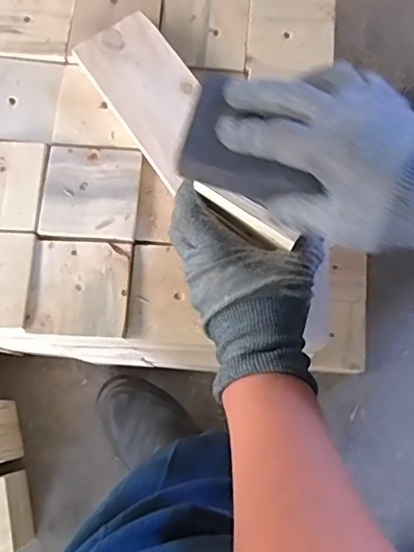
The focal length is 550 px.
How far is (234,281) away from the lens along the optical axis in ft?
1.354

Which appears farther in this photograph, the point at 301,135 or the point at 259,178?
the point at 259,178

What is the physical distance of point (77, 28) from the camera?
57.8 cm

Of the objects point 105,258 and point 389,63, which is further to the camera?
point 389,63

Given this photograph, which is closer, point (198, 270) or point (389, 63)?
point (198, 270)

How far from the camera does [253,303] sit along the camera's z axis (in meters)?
0.411

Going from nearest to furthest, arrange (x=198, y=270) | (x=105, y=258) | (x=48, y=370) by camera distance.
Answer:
(x=198, y=270) → (x=105, y=258) → (x=48, y=370)

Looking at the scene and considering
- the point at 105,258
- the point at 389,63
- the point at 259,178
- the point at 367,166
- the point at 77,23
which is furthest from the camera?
the point at 389,63

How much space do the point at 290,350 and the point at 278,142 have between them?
5.65 inches

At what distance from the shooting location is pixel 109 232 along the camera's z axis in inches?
20.54

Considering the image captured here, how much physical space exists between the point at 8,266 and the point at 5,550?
0.380m

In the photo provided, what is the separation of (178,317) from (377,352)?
1.307 feet

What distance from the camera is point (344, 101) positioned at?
35.0cm

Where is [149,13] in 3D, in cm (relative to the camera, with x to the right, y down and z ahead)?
(-6.1, -27.8, 58.2)

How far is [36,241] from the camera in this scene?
0.522m

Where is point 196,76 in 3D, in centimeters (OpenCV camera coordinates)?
(-1.0, -20.3, 55.9)

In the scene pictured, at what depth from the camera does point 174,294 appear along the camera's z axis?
513 mm

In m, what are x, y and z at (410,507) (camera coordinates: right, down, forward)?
(0.272, 0.308, 0.737)

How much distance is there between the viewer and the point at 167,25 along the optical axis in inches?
22.62

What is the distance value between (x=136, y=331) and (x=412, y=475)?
0.471m

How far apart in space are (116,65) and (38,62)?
88 millimetres

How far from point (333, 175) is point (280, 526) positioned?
0.204m

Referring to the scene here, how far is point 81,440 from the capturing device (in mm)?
777
